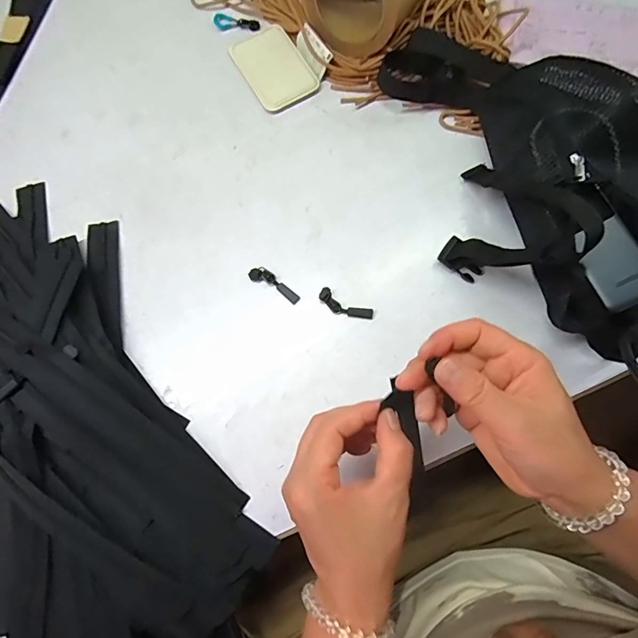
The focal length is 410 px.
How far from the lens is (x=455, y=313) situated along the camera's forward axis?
1.283 ft

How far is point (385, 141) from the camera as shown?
435 mm

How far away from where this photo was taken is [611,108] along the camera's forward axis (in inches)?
15.12

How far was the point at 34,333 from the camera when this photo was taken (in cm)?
34.4

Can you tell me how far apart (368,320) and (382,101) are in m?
0.25

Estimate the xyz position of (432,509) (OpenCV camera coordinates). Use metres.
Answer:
(0.123, 0.206, 0.445)

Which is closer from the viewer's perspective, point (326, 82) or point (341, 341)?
point (341, 341)

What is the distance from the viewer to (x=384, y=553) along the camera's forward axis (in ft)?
0.80

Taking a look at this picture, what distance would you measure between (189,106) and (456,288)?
348 mm

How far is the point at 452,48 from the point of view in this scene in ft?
1.39

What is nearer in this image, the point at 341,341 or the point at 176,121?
the point at 341,341

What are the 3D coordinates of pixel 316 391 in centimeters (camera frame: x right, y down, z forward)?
(-0.3, 6.6, 37.5)

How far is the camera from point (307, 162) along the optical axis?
431 mm

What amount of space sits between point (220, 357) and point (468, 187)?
0.986ft

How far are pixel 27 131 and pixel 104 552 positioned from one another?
0.45 metres

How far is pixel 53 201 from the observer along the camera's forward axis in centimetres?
43.4

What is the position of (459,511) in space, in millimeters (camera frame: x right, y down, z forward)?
(149, 206, 438)

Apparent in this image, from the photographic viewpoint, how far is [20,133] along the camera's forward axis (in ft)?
1.50

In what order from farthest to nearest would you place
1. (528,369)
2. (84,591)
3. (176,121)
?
(176,121) > (84,591) > (528,369)

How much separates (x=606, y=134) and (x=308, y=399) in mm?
377

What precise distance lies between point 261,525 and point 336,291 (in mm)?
216

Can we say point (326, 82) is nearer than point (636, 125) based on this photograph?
No

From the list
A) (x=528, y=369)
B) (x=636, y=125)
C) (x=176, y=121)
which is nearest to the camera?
(x=528, y=369)
